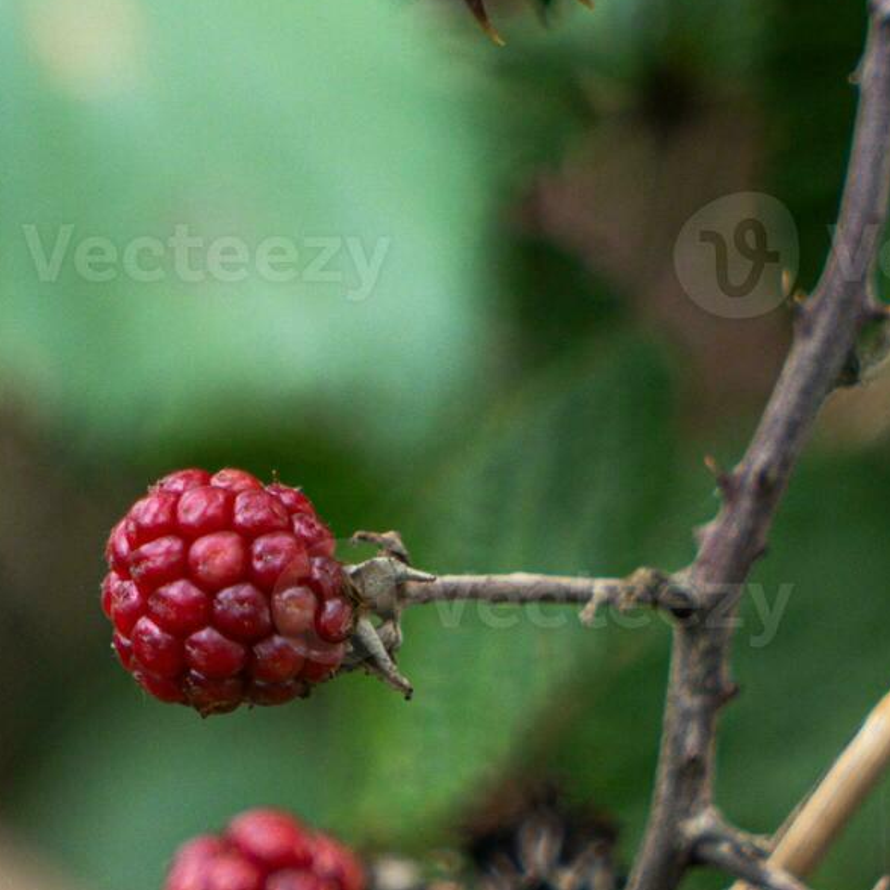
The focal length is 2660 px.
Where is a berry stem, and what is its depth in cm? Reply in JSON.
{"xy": [557, 591], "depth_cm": 14.9}
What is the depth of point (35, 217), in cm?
15.4
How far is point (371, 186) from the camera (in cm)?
15.8
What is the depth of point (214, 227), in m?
0.153
